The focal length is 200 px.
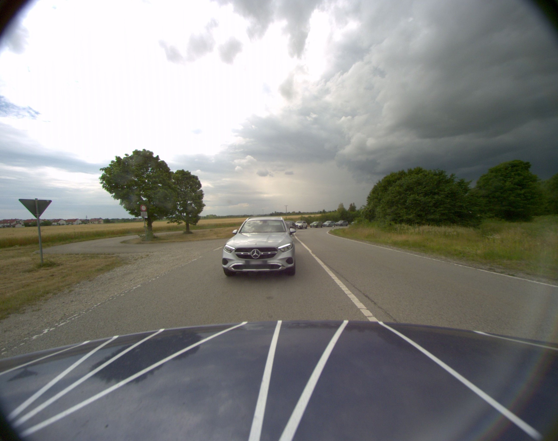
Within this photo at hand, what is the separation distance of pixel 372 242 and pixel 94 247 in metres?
21.3

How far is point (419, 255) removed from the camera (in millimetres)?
8900

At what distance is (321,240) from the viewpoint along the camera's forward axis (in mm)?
16048

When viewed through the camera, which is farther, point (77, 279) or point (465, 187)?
point (465, 187)

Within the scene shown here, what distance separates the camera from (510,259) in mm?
6969

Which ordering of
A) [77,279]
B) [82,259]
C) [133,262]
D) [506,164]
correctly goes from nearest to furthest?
[77,279], [133,262], [82,259], [506,164]

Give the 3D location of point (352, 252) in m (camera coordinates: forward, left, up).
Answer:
(9.64, -3.55, -1.48)

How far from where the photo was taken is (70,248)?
50.3ft

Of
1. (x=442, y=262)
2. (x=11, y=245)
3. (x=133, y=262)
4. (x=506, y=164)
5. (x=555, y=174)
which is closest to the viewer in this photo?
(x=442, y=262)

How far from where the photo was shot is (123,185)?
1605 centimetres

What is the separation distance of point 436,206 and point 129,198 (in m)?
28.4

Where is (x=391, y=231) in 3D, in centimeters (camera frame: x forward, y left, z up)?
(1841, -1048, -79)

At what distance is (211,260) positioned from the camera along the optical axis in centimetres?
825

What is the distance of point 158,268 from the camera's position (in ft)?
25.1

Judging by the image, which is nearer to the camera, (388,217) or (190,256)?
(190,256)

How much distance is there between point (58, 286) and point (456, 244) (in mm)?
18551

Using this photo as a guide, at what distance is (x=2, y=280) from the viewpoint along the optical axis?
6667 mm

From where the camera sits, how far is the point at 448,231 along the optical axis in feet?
47.6

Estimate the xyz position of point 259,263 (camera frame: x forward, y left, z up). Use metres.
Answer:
(4.61, 0.50, -0.95)

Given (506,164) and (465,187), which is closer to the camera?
(465,187)

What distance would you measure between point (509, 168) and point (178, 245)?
48984 millimetres

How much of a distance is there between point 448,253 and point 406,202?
1358cm

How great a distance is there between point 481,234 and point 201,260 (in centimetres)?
1937
